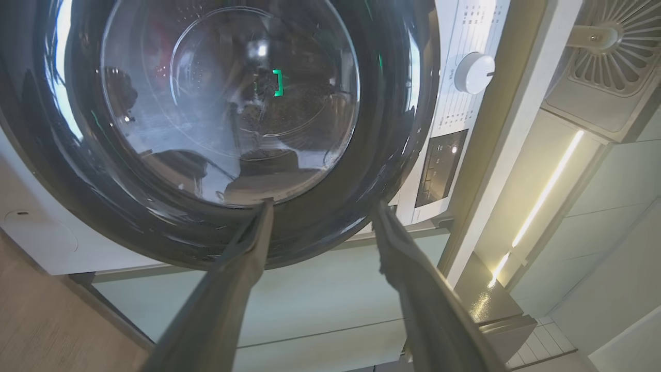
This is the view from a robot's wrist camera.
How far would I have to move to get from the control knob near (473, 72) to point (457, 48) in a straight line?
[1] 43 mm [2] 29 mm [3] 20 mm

[1]

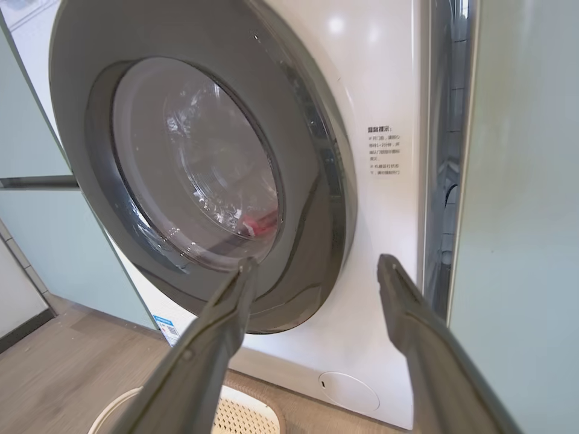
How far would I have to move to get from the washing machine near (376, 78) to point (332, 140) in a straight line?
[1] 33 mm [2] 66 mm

[2]

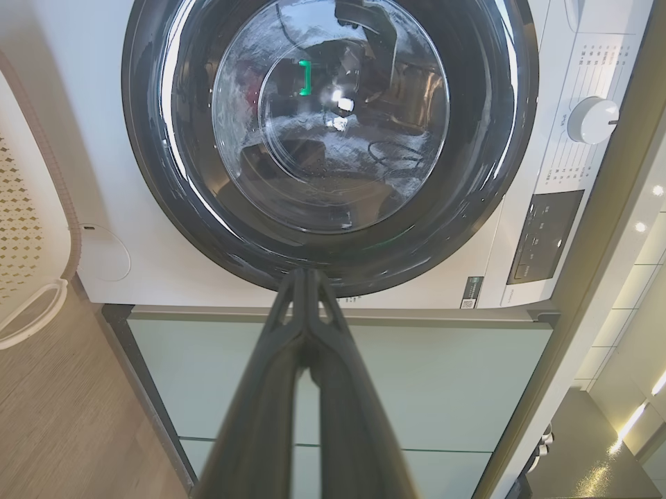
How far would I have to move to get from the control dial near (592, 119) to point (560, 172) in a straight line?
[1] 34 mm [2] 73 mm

[2]

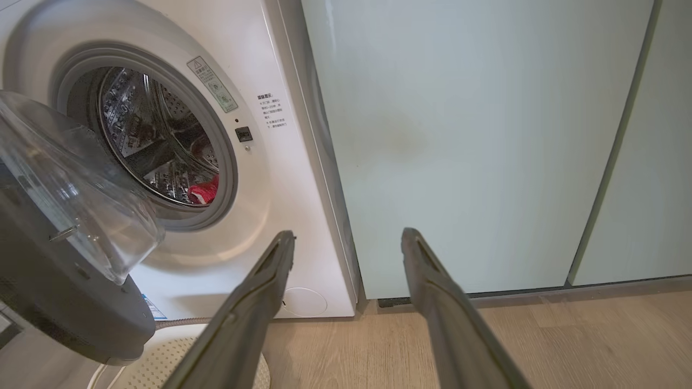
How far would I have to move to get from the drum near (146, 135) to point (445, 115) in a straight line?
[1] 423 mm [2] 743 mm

[2]

